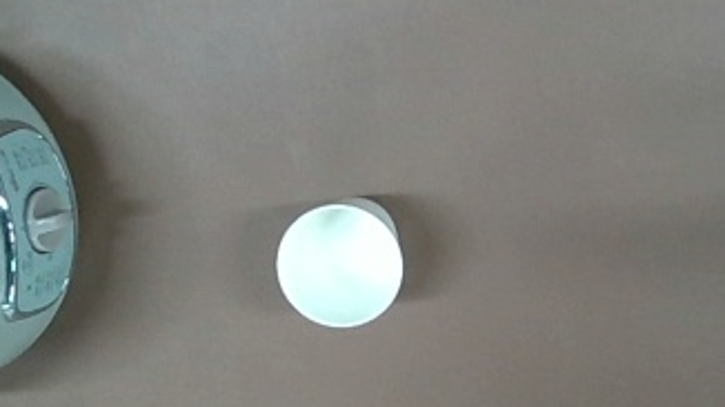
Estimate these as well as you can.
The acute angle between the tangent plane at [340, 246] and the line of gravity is 84°.
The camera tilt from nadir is 12°.
